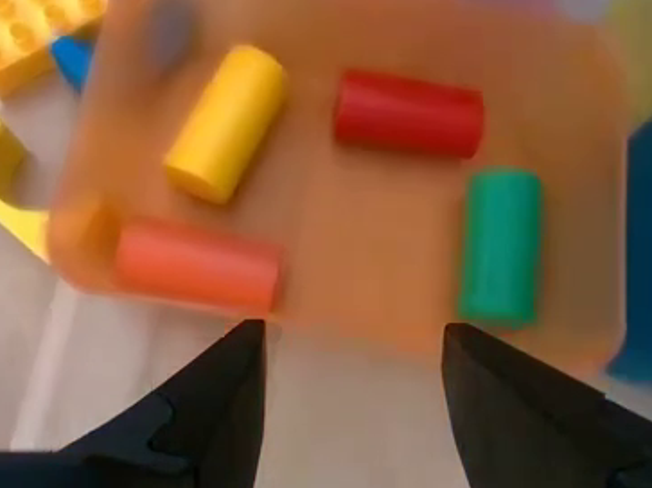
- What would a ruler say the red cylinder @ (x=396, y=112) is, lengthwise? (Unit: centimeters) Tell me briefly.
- A ruler laid along the red cylinder @ (x=396, y=112) would read about 6.1 centimeters.
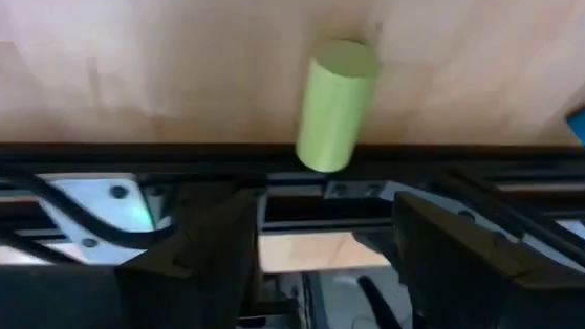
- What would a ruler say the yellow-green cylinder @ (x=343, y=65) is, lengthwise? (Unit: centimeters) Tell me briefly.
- A ruler laid along the yellow-green cylinder @ (x=343, y=65) would read about 6.6 centimeters.
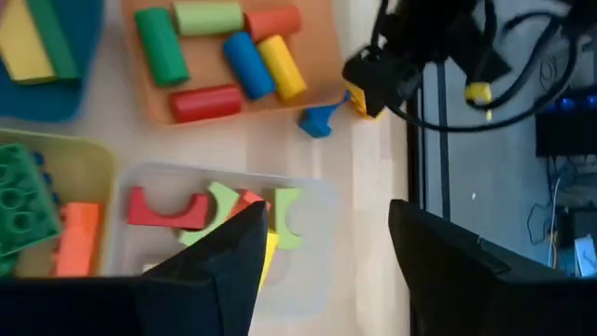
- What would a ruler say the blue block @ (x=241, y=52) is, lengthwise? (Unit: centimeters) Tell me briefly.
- A ruler laid along the blue block @ (x=241, y=52) would read about 6.2 centimeters.
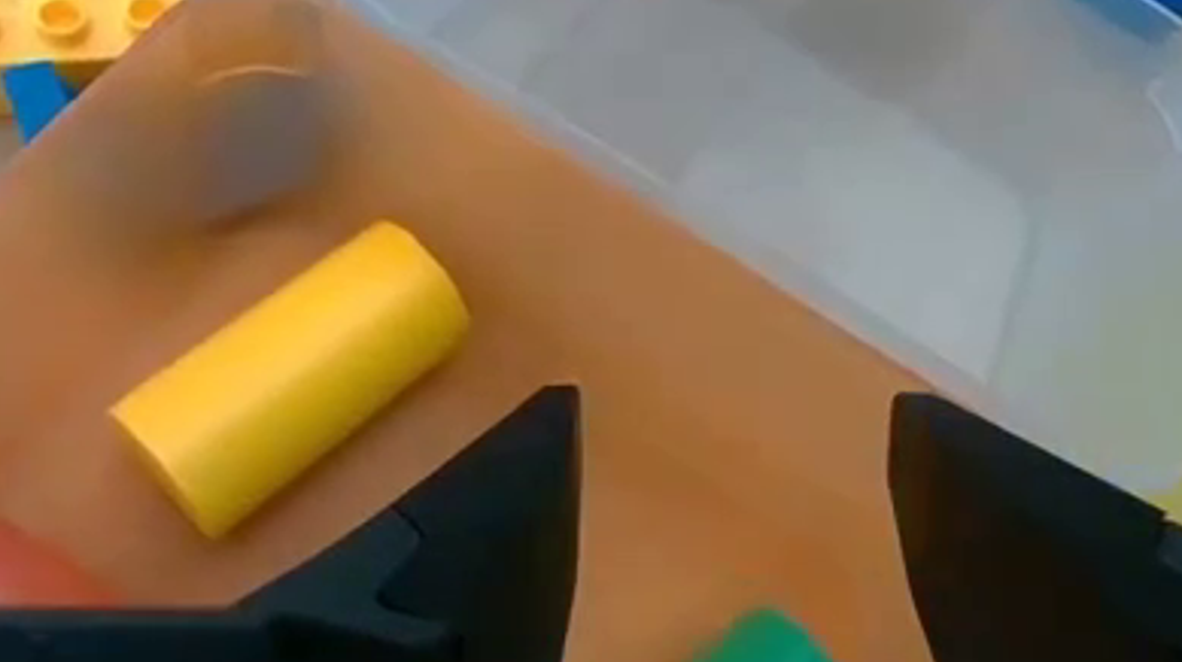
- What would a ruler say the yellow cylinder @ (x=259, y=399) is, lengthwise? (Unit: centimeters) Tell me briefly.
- A ruler laid along the yellow cylinder @ (x=259, y=399) would read about 6.0 centimeters.
